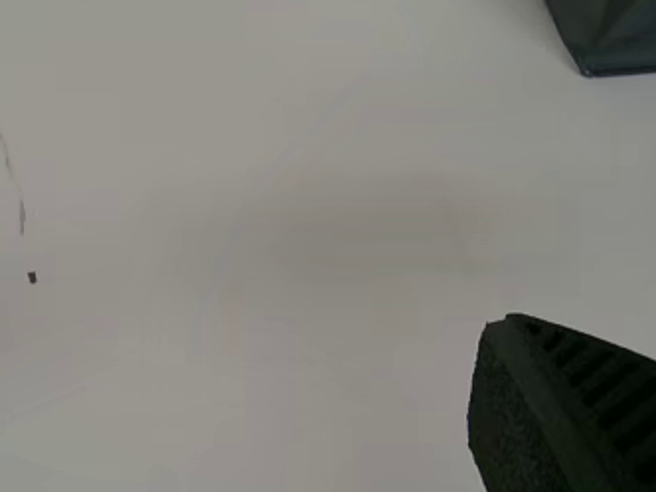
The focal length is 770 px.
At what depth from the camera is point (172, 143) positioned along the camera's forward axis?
0.425 metres

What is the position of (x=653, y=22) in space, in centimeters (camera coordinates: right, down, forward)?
(19.3, -13.3, 48.7)

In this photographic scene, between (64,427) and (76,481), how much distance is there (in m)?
0.025

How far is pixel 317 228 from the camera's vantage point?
0.420 metres

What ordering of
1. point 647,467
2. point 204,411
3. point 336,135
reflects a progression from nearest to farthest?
point 647,467 → point 204,411 → point 336,135

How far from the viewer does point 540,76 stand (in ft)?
1.677

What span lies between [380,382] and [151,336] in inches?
4.54

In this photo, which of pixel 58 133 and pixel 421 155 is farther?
pixel 421 155

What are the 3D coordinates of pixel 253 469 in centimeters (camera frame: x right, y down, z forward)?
(-3.4, 10.3, 35.0)

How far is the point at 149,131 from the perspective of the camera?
42.5cm

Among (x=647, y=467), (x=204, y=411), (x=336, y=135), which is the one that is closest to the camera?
(x=647, y=467)

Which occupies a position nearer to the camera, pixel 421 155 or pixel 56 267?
pixel 56 267

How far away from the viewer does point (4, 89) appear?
418 mm

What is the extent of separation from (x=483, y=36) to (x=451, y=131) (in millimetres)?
85

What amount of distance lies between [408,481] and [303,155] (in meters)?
0.186

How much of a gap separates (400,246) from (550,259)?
0.284ft

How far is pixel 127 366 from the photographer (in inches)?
14.14

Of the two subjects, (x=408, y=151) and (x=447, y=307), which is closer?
(x=447, y=307)

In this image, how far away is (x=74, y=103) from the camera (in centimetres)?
42.3

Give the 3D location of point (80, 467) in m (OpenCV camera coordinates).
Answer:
(-0.111, 0.099, 0.332)

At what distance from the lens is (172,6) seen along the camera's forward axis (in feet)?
1.550

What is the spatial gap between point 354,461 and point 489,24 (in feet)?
1.011

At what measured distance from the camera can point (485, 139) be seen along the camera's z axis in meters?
0.476
